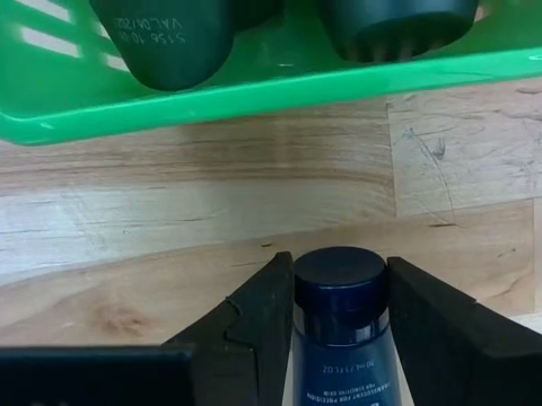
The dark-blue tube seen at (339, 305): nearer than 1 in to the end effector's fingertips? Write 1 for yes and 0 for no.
1

